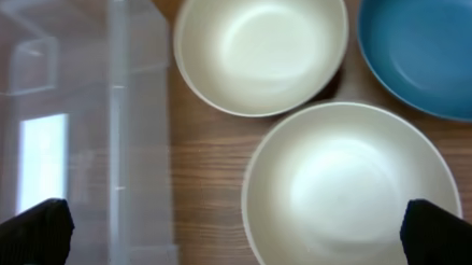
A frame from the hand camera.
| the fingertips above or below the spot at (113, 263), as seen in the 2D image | above |
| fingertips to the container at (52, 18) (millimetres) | 448 |
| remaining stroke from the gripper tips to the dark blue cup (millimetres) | 279 |
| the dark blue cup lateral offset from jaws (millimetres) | 237 to the right |
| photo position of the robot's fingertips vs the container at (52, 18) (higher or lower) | lower |
